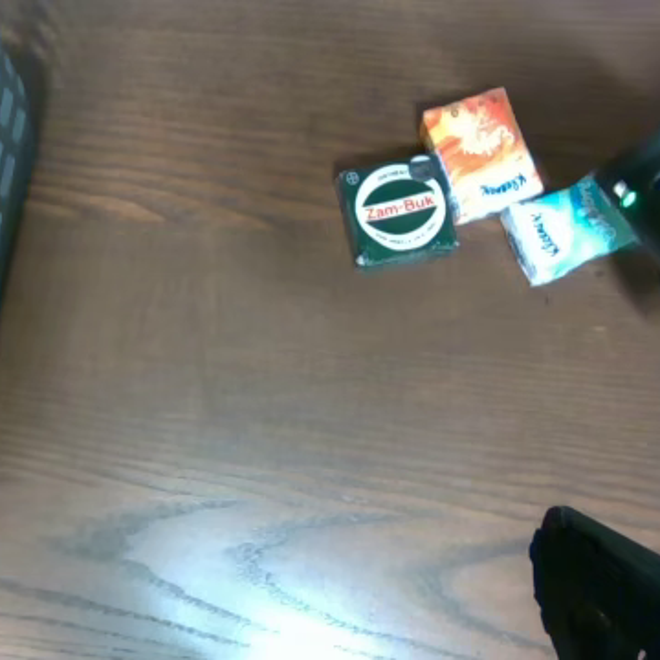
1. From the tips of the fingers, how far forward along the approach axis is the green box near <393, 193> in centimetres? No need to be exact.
about 30cm
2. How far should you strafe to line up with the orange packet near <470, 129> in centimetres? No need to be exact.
14cm to the right
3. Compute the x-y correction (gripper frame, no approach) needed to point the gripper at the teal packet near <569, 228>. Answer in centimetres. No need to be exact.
20cm to the right and 3cm down
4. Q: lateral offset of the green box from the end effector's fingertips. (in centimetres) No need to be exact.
9cm to the right
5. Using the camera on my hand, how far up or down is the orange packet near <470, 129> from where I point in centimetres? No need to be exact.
2cm up
